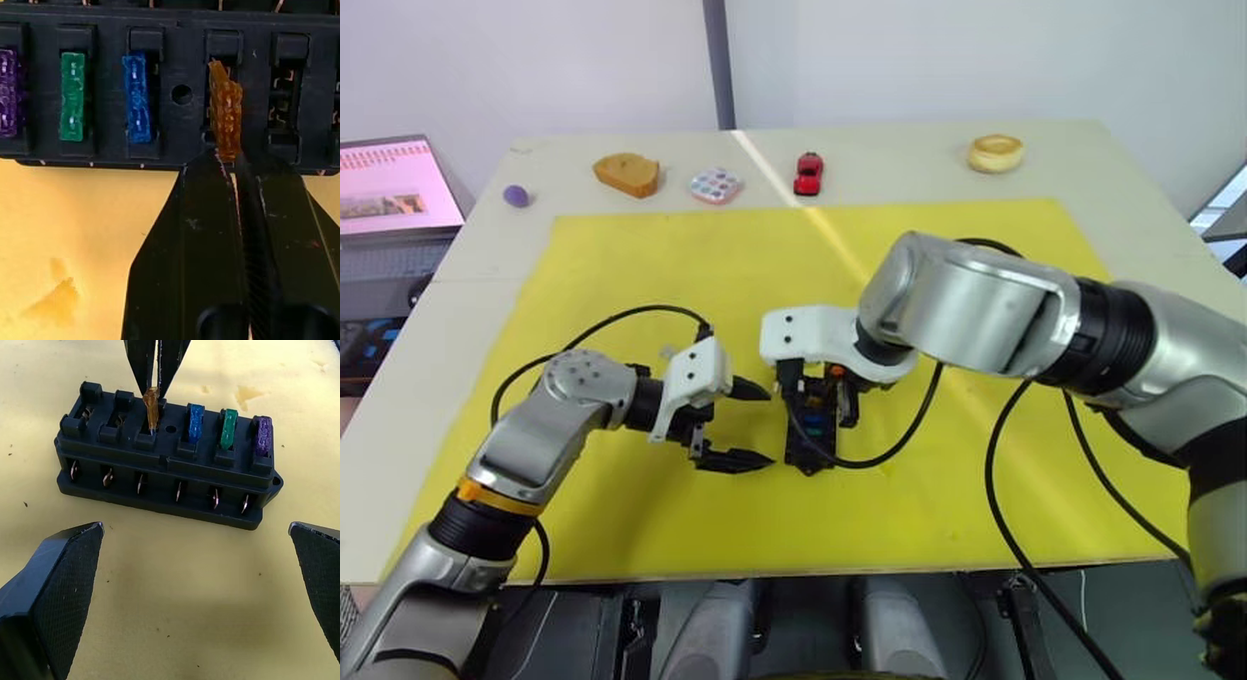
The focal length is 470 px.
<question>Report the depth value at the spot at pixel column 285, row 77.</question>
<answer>11 cm</answer>
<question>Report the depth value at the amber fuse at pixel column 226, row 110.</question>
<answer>11 cm</answer>
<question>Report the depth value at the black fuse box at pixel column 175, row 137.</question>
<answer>11 cm</answer>
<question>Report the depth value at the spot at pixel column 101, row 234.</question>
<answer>15 cm</answer>
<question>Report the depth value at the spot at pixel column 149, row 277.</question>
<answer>7 cm</answer>
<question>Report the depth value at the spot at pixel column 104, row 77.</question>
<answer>11 cm</answer>
